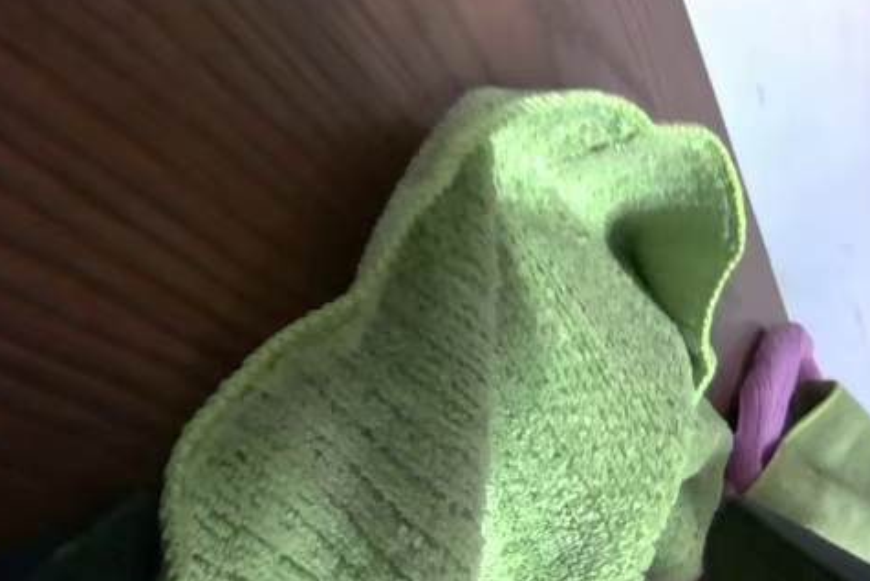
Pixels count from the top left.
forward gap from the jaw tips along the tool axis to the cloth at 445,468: 1.3 centimeters.
